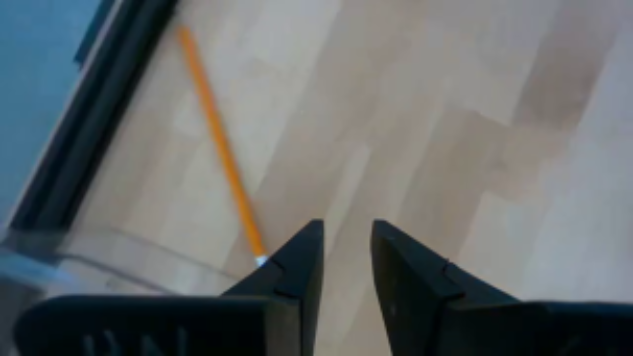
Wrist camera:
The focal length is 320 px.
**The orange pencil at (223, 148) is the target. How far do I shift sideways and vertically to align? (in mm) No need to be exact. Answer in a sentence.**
The lateral and vertical move bringing the gripper in line with the orange pencil at (223, 148) is 73mm to the left and 4mm up.

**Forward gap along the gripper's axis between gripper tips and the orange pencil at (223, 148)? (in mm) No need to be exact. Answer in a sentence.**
The remaining forward travel before the fingers are even with the orange pencil at (223, 148) is 106mm.

